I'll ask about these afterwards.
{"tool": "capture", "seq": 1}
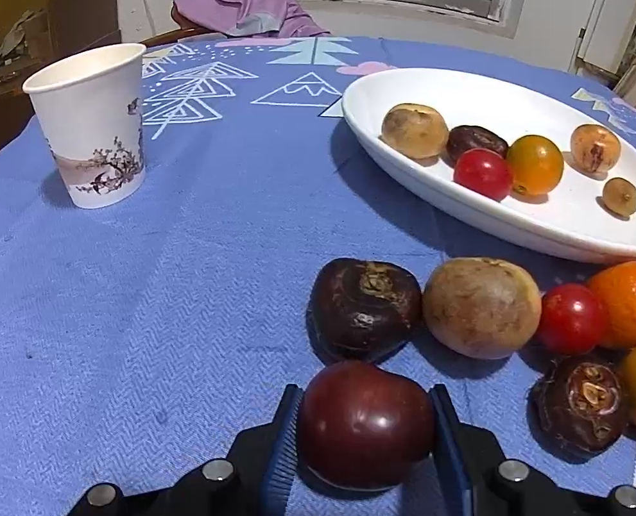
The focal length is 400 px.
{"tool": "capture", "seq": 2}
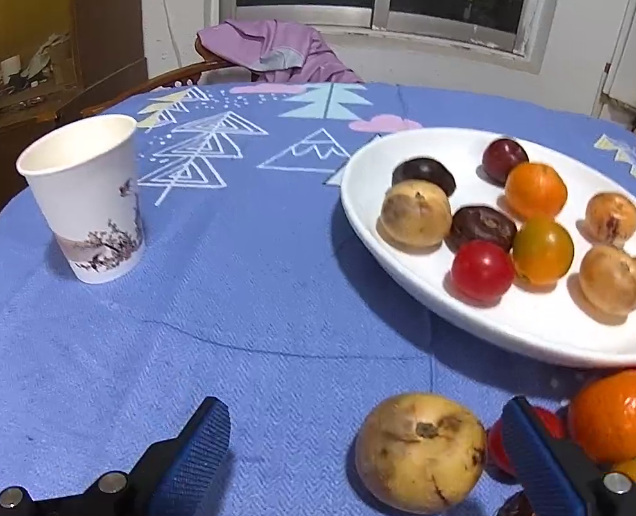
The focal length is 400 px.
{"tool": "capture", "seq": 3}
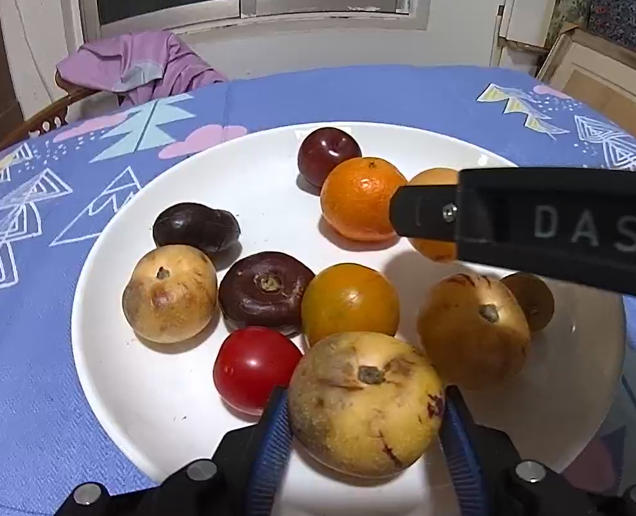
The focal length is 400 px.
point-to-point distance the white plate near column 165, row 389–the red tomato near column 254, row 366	4.8 cm
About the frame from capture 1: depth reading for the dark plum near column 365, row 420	9.3 cm
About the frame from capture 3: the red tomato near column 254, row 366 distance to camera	12.5 cm
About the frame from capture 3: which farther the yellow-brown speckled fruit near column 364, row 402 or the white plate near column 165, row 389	the white plate
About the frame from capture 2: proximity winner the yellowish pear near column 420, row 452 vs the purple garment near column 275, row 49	the yellowish pear
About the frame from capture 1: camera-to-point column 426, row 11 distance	114.2 cm
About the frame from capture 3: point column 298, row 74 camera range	44.8 cm
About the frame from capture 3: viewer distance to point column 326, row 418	10.2 cm
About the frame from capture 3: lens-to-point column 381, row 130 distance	26.5 cm
